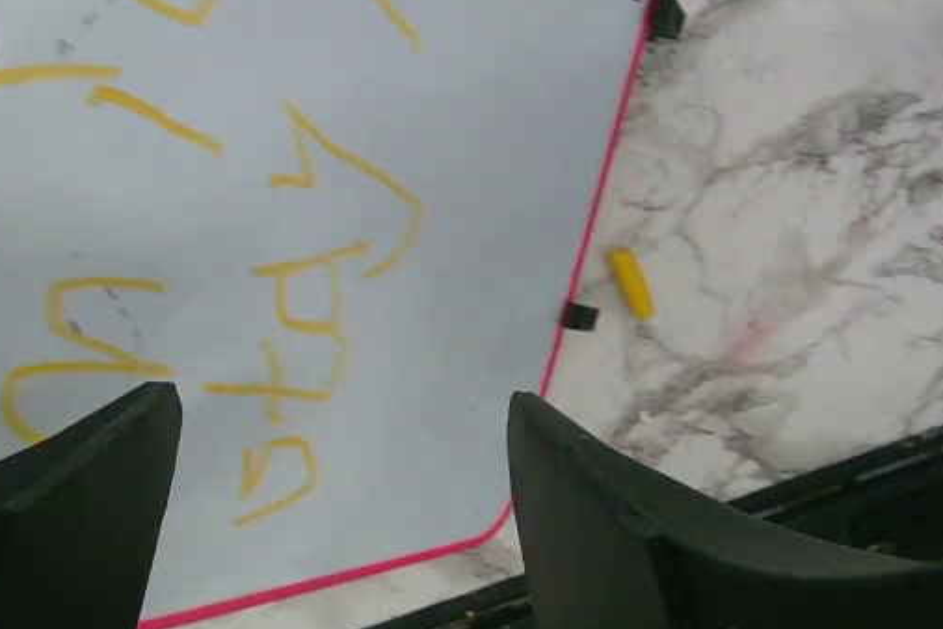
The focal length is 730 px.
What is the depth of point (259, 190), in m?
0.233
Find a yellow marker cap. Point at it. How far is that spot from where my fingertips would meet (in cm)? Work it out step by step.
Where the fingertips would meet: at (334, 407), depth ≈ 14.9 cm
Yellow marker cap: at (624, 261), depth ≈ 39.1 cm
Ahead = object depth - fingertip depth = 39.1 - 14.9 = 24.2 cm
Right of the fingertips ≈ 14.5 cm
Down from the fingertips ≈ -4.8 cm
Straight-line distance = sqrt(ahead^2 + right^2 + down^2) = sqrt(24.2^2 + 14.5^2 + (-4.8)^2) = 28.6 cm
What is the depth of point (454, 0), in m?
0.263
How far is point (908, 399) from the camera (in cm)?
45.1
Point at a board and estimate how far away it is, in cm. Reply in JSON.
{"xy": [255, 131], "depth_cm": 22.6}
